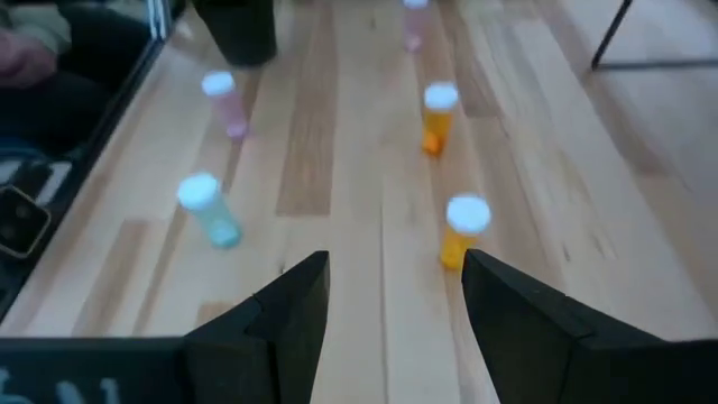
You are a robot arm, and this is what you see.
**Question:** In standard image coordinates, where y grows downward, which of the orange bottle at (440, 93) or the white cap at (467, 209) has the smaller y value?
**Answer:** the orange bottle

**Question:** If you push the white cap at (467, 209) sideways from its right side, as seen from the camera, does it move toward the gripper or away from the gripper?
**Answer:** toward the gripper

